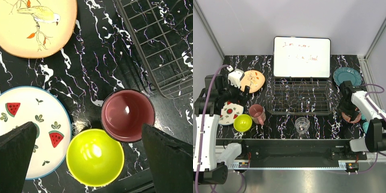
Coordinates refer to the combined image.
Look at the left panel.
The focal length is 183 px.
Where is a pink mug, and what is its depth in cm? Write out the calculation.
Pixel: (128, 115)
Edge pixels: (101, 116), (154, 116)
Apparent size = 154 - 101 = 53 px
Real size: about 8.4 cm
Distance = focal length * real size / apparent size = 183 * 8.4 / 53 = 29.0 cm
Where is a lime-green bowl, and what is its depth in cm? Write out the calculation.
Pixel: (95, 157)
Edge pixels: (71, 140), (117, 176)
Apparent size = sqrt((117 - 71)^2 + (176 - 140)^2) = 58 px
Real size: about 11.2 cm
Distance = focal length * real size / apparent size = 183 * 11.2 / 58 = 35.3 cm
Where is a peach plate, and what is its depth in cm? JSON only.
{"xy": [33, 18], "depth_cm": 41.5}
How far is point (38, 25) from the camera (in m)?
0.414
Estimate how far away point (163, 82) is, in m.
0.397
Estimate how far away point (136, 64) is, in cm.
40.3
